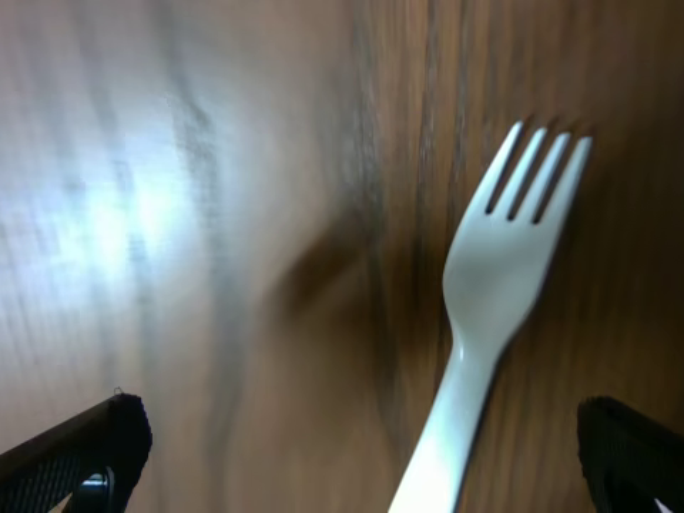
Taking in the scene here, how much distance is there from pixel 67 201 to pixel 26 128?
0.82 inches

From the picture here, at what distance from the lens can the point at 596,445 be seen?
8.7cm

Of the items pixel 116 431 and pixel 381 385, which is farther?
pixel 381 385

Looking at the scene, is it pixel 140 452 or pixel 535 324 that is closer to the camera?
pixel 140 452

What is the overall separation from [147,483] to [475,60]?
16.4 cm

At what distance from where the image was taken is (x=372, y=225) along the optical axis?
12.5 centimetres

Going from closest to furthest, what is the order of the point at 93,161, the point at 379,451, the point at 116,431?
the point at 116,431, the point at 93,161, the point at 379,451

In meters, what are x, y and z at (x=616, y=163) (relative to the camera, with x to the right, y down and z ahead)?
(0.071, -0.024, 0.116)

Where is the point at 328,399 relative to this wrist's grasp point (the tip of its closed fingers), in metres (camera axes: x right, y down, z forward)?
(-0.006, 0.010, 0.047)

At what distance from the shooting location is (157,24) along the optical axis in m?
0.12

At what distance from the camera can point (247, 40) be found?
4.49 inches

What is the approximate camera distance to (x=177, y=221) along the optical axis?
12.9 centimetres

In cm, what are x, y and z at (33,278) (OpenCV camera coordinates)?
(-8.9, 0.6, 13.6)

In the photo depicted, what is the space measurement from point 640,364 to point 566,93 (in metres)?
0.08

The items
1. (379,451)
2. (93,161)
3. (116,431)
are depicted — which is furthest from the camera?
(379,451)

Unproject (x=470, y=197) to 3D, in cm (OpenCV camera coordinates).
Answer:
(3.4, -1.6, 12.1)

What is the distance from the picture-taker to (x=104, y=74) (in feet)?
0.39

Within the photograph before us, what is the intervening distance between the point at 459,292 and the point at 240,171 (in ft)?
0.22

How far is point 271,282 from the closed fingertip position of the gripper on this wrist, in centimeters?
5.1

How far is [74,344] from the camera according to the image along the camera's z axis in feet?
0.47

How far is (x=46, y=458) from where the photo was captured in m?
0.07

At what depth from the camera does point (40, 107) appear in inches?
4.82

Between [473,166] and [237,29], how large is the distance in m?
0.07

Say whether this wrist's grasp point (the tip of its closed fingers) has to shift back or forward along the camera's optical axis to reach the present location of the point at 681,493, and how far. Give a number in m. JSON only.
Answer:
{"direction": "back", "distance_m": 0.031}

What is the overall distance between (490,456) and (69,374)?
0.13 m

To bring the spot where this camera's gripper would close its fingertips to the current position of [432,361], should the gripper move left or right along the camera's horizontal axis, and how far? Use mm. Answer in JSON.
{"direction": "right", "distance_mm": 24}

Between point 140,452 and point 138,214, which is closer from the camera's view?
point 140,452
